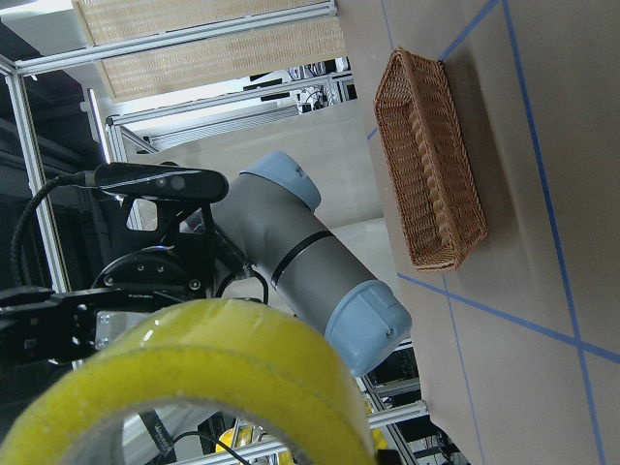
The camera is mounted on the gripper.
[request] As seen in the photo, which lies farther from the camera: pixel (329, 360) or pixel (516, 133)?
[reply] pixel (516, 133)
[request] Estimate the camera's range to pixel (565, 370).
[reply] The camera is 51.8 centimetres from pixel (565, 370).
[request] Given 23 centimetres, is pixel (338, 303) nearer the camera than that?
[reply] nope
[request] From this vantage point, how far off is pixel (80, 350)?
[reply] 25.8 centimetres from the camera.
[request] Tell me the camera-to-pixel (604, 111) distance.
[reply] Its depth is about 37.6 centimetres.
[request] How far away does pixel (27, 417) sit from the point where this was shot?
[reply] Roughly 11.0 centimetres.
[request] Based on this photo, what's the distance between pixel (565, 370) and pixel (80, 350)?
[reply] approx 51.0 centimetres
